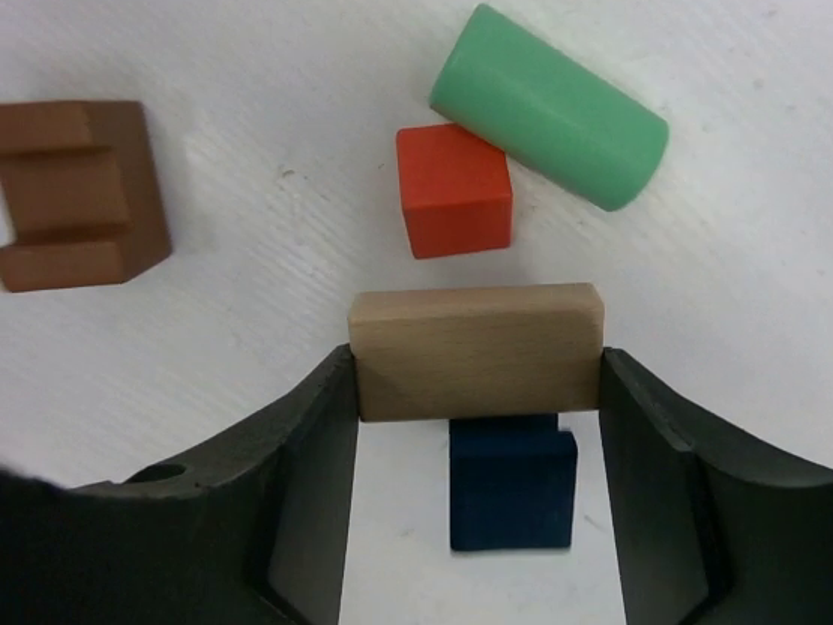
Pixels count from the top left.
[request] is the blue block located at [512, 481] thinner than 0.6 inches across
Return a boolean.
[reply] False
[request] camera to the blue block located at [512, 481] distance pls
[reply] 5.3 inches, roughly.
[request] Estimate the distance that separates the green cylinder located at [550, 105] and the brown notched block located at [75, 191].
[reply] Around 4.7 inches.
